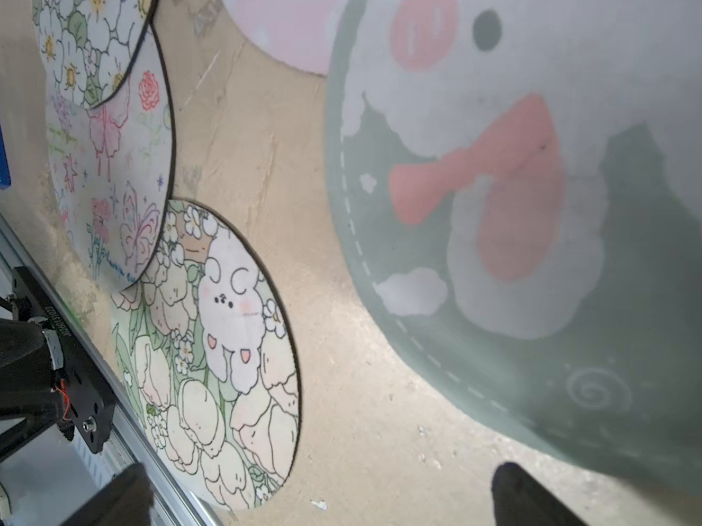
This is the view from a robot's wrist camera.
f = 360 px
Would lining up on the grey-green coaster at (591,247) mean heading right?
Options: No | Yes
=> Yes
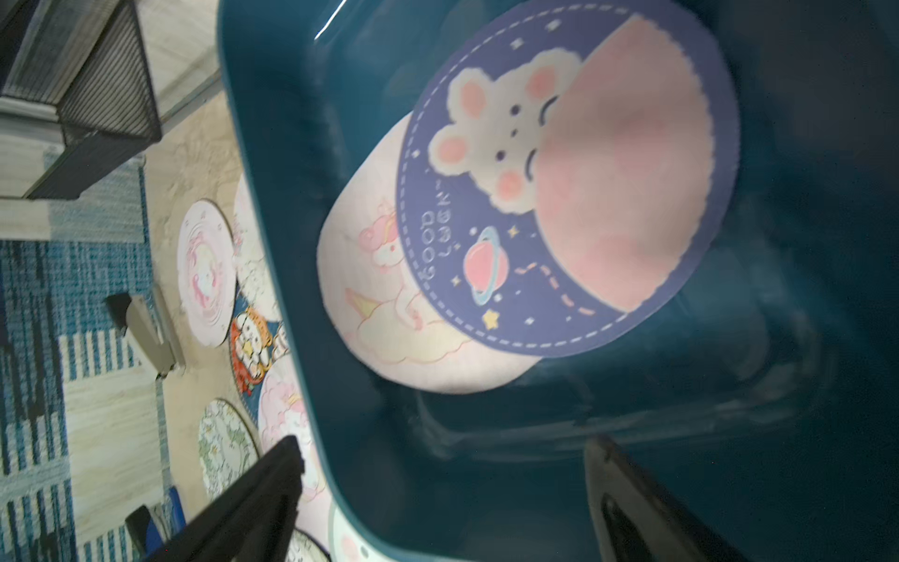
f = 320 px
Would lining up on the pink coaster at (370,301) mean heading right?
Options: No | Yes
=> No
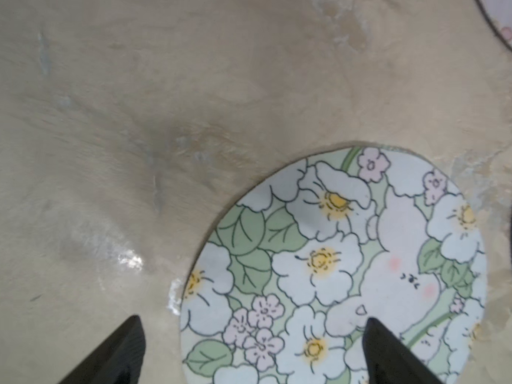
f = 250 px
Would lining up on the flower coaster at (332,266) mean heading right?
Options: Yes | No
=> Yes
